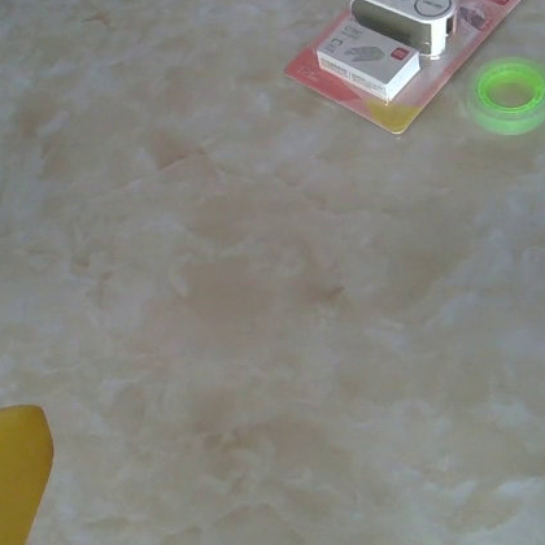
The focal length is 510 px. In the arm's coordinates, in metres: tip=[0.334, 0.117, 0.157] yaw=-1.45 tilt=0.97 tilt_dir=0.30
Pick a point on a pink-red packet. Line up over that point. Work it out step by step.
Pink-red packet: pixel (402, 38)
Where the gripper would land: (382, 480)
Gap right in the picture ≈ 0.034 m
Gap up in the picture ≈ 0.246 m
Picture right, in the arm's axes = (cos(yaw), sin(yaw)) = (cos(-1.45), sin(-1.45)) = (0.121, -0.993)
Picture up, in the arm's axes = (-sin(yaw), cos(yaw)) = (0.993, 0.121)
Move = gap right × picture right + gap up × picture up = 0.034 × (0.121, -0.993) + 0.246 × (0.993, 0.121) = (0.248, -0.004) m
Target = tip + move = (0.334, 0.117) + (0.248, -0.004) = (0.582, 0.113) m
Length of the move = √(0.248² + (-0.004)²) = 0.248 m
Lined up before moving (within 0.02 m)? 0.248 ≥ 0.02, so no
